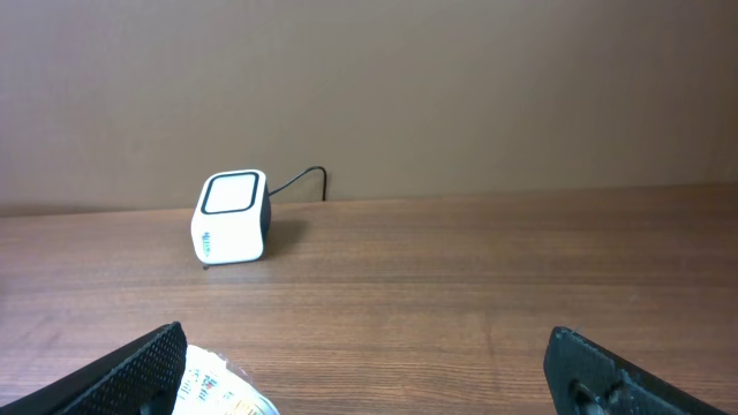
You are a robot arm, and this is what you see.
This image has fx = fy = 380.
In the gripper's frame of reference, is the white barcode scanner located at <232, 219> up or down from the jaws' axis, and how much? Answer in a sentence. The TCP, moving up or down in the tool frame to center on the white barcode scanner located at <232, 219>, needs to go 14.0 cm down.
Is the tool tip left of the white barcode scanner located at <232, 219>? no
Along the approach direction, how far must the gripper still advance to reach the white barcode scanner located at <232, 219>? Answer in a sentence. In the pointing direction, the distance still to close between the jaws and the white barcode scanner located at <232, 219> is 34.9 cm.
